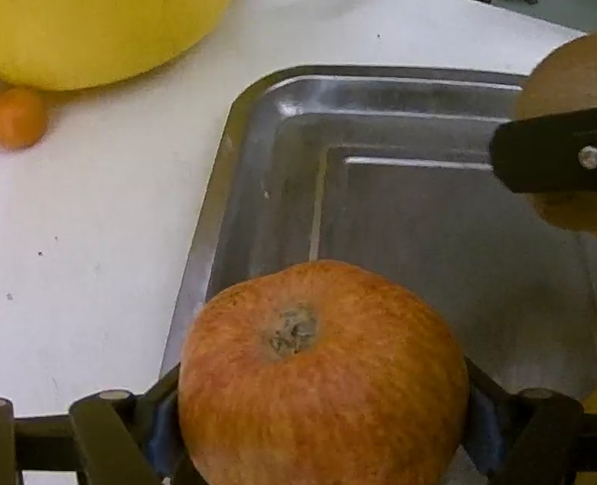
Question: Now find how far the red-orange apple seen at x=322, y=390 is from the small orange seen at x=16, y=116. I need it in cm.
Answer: 23.2

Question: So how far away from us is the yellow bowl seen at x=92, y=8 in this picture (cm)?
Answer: 22.7

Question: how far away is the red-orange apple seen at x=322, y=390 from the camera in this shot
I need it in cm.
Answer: 9.9

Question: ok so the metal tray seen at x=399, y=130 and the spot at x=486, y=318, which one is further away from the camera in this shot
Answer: metal tray seen at x=399, y=130

